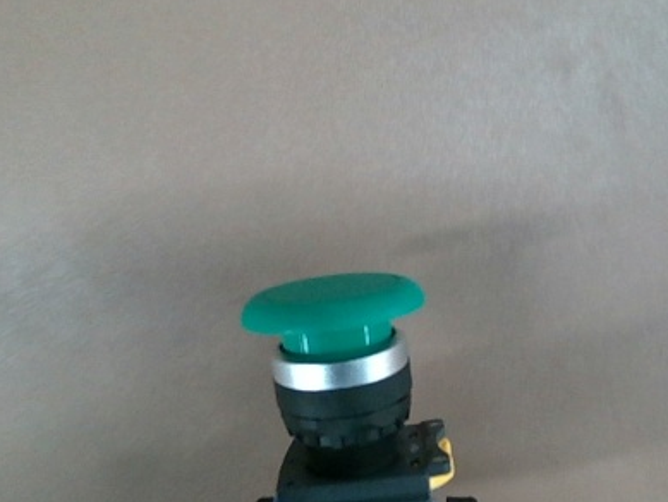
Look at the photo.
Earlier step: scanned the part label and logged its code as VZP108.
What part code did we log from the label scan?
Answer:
The logged part code was VZP108.
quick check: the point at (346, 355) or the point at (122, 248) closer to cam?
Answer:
point at (346, 355)
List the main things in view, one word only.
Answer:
Button
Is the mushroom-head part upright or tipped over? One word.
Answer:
Upright
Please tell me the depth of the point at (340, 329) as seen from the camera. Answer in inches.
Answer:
5.4
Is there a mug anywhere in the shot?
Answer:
No, there's no mug in view.
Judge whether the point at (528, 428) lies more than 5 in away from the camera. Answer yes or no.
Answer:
yes
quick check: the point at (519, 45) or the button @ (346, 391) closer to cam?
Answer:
button @ (346, 391)
